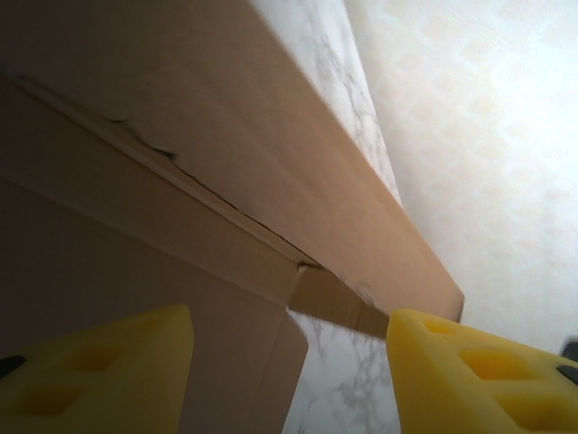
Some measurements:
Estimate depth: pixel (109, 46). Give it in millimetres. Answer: 68
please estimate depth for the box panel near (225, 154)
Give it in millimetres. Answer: 90
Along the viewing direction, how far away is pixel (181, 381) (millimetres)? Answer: 88
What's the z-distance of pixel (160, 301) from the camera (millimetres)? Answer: 253
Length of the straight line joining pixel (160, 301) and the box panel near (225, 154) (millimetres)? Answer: 196
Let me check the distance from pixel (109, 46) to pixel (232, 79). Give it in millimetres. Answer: 29
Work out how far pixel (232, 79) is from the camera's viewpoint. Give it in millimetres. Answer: 88
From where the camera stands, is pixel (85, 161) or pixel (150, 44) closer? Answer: pixel (150, 44)
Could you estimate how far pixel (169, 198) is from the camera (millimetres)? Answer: 251
